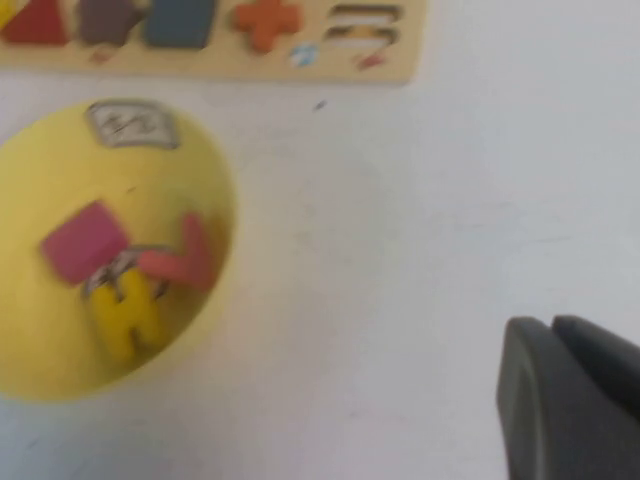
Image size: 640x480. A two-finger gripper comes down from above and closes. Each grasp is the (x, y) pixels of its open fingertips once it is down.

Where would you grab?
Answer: [[45, 279], [128, 209]]

